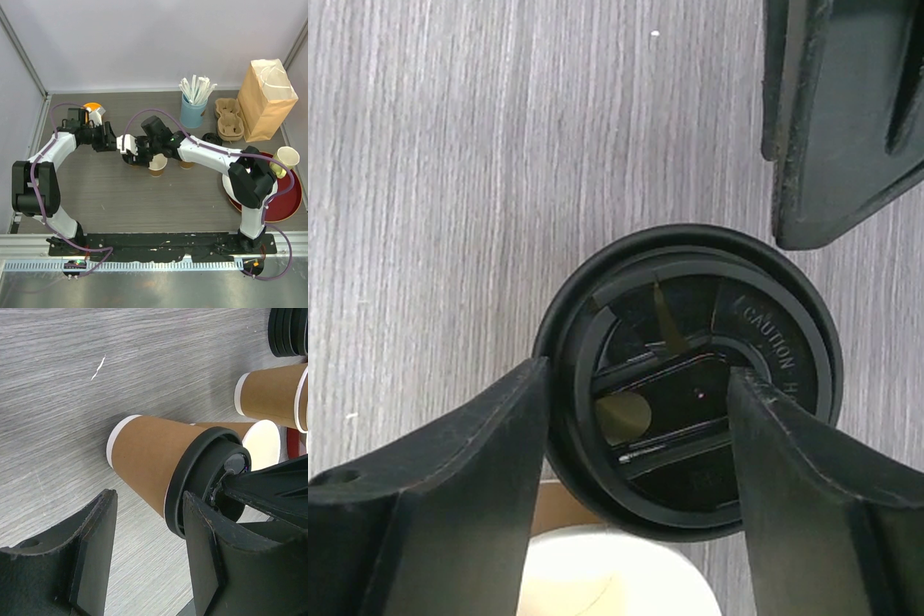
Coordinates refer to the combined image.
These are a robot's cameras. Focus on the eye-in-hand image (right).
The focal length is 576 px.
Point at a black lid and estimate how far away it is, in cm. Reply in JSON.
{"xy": [682, 379], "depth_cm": 15.1}
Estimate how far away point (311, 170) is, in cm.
22.1
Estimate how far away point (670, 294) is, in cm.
14.8
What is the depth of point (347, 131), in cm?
22.5
